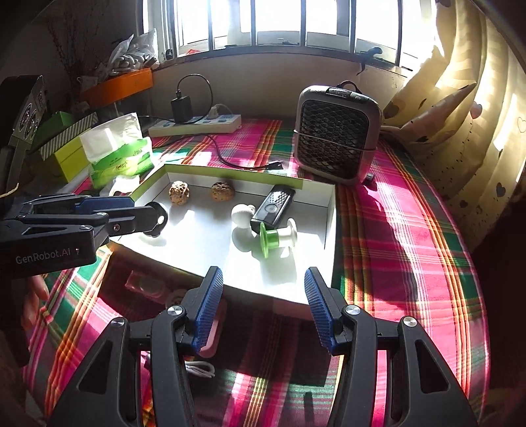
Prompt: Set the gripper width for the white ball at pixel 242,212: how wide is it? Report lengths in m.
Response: Just about 0.022 m.

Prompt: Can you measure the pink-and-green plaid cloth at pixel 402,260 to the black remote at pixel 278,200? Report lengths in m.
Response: My estimate is 0.158 m.

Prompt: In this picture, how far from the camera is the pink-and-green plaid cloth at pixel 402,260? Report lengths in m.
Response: It's roughly 0.182 m from the lens.

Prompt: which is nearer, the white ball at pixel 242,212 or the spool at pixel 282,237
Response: The spool is nearer the lens.

